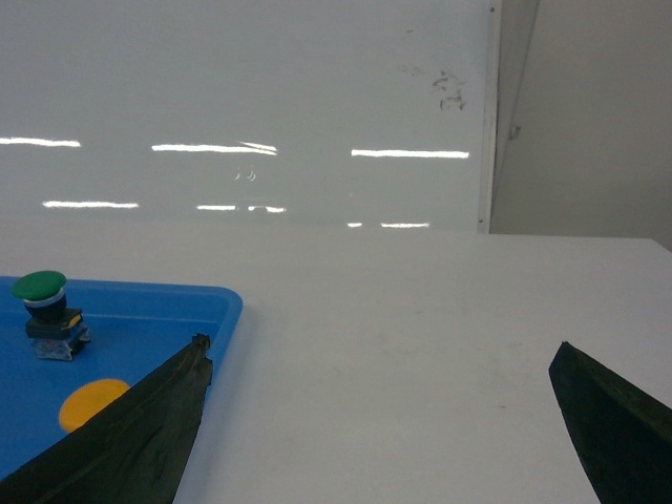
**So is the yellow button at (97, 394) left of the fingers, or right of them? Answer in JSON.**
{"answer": "left"}

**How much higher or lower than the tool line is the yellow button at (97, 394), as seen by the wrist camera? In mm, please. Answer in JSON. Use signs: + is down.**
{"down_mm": 131}

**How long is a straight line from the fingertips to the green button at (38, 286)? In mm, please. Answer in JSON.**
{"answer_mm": 359}

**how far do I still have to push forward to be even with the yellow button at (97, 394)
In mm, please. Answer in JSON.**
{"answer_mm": 107}

